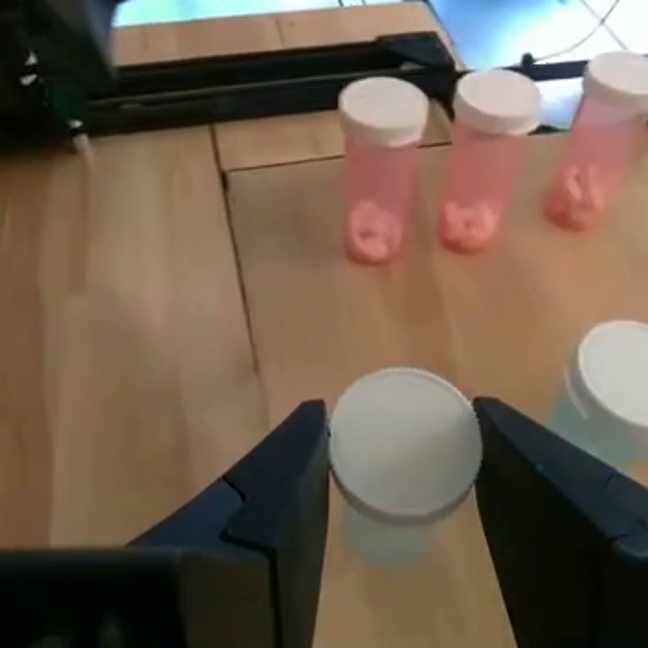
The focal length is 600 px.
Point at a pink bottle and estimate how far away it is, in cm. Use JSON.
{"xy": [498, 100], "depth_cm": 18.0}
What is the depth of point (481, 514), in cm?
9.5
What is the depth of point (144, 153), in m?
0.486
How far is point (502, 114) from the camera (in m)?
0.177
